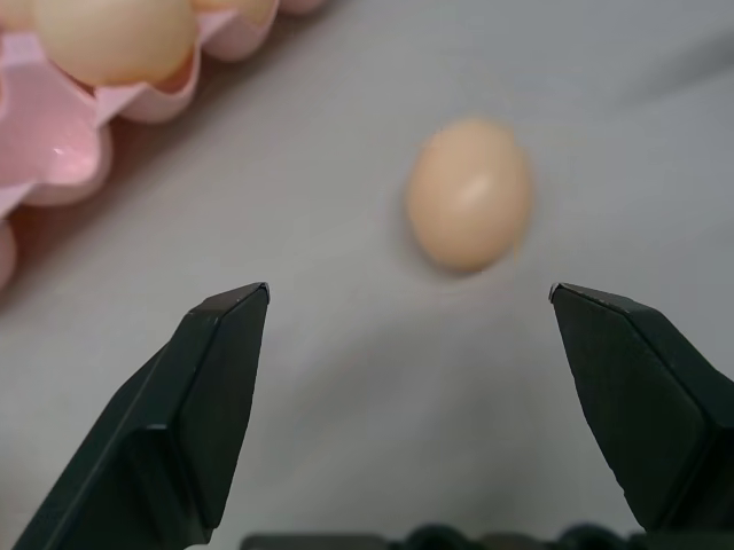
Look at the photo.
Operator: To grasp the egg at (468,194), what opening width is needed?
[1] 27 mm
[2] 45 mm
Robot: [2]
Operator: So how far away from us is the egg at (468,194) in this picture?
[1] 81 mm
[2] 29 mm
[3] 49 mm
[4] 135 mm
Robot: [4]
